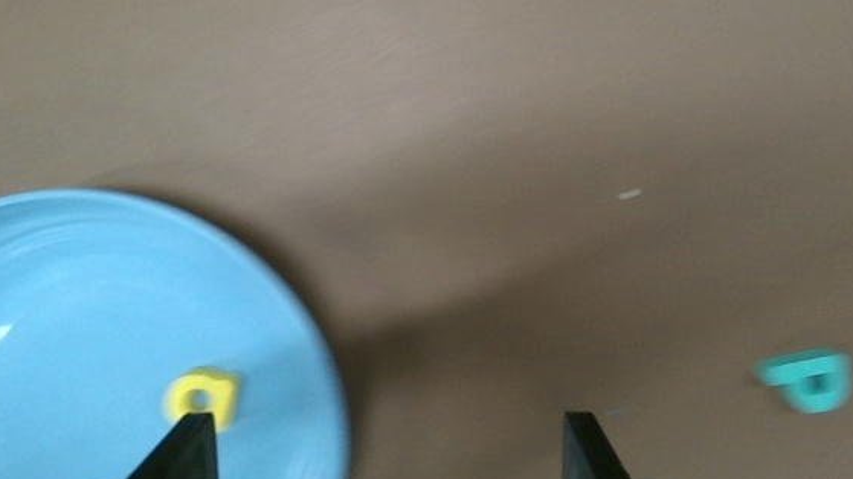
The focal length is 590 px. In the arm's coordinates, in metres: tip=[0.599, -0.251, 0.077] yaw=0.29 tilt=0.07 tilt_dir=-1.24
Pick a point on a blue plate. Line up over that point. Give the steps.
Blue plate: at (83, 298)
Spot straight below the gripper: (403, 318)
Offset right in the image ≈ -0.128 m
Offset up in the image ≈ 0.014 m
Image right, in the arm's axes = (cos(yaw), sin(yaw)) = (cos(0.29), sin(0.29)) = (0.958, 0.286)
Image up, in the arm's axes = (-sin(yaw), cos(yaw)) = (-0.286, 0.958)
Move = offset right * image right + offset up * image up = -0.128 * (0.958, 0.286) + 0.014 * (-0.286, 0.958) = (-0.127, -0.023) m
New position = tip + move = (0.599, -0.251) + (-0.127, -0.023) = (0.472, -0.274) m
Distance to move = sqrt((-0.127)^2 + (-0.023)^2) = 0.129 m
Lined up before the move (within 0.02 m)? 0.129 >= 0.02, so no
